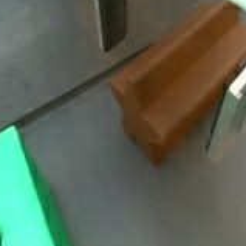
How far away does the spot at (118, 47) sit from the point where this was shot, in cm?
~21.4 centimetres
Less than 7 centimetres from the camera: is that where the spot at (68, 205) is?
no
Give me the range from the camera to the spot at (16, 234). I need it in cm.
~10.4 centimetres
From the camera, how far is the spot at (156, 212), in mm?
~152 millimetres
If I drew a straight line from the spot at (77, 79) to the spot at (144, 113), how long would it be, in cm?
~8.1 centimetres
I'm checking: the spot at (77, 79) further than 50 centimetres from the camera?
no
